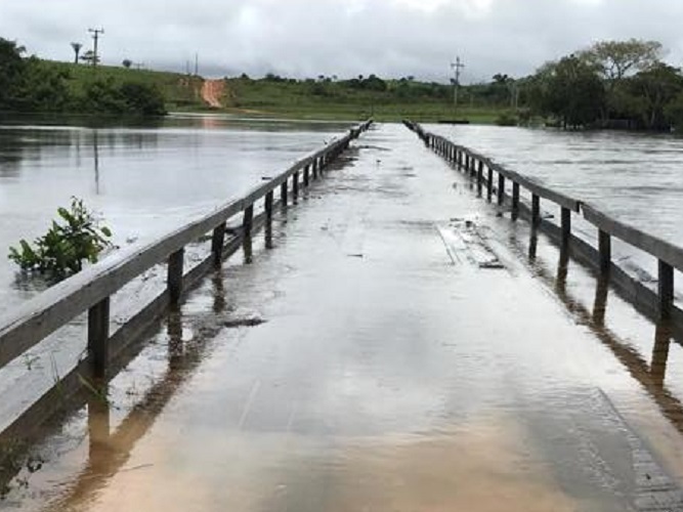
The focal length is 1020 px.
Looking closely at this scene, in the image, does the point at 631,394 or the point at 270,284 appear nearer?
the point at 631,394

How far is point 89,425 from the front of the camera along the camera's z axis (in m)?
5.58

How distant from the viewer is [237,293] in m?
9.63

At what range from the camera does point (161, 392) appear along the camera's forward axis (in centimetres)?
624

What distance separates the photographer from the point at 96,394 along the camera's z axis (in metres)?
6.10

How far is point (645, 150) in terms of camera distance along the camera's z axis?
52516 millimetres

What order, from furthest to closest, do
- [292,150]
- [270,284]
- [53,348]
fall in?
1. [292,150]
2. [270,284]
3. [53,348]

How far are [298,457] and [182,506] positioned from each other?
774mm

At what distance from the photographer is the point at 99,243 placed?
12639 mm

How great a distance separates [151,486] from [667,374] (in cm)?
379

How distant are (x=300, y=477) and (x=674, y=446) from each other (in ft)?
6.61

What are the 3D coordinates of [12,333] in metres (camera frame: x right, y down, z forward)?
(-1.51, 0.36, 4.70)

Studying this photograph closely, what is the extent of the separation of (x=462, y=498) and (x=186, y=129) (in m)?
60.1

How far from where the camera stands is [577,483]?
4.76 meters

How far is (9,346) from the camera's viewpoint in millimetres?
4647

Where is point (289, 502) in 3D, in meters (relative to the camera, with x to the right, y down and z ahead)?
(-0.23, 1.09, 4.51)

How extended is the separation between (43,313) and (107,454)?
30.5 inches

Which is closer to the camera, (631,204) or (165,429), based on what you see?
(165,429)

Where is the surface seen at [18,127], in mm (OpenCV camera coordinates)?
(-18226, -7262, 57755)

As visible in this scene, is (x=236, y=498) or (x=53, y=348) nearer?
(x=236, y=498)

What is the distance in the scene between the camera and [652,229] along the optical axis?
55.2ft

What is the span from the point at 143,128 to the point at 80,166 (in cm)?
3640

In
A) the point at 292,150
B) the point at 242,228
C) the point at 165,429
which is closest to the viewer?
the point at 165,429
